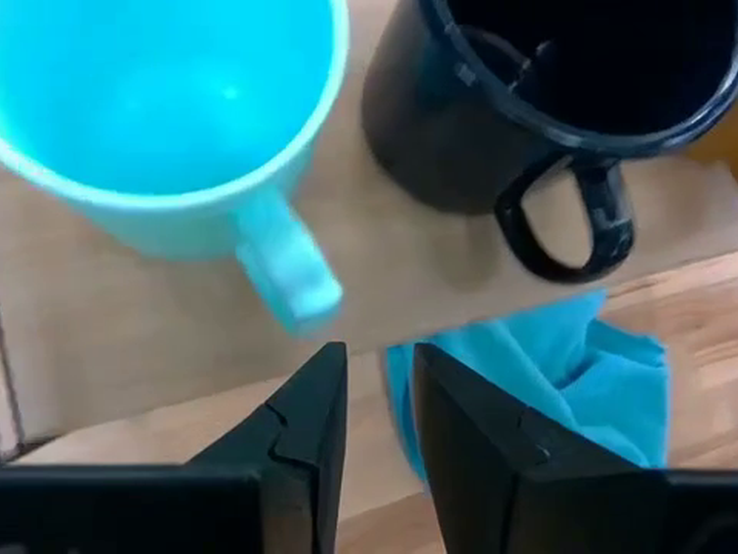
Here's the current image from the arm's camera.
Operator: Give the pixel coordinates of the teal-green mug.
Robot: <139, 114>
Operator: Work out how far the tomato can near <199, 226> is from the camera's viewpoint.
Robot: not found
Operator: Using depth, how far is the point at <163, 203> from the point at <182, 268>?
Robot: 9.6 centimeters
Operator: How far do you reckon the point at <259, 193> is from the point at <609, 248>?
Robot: 10.7 centimeters
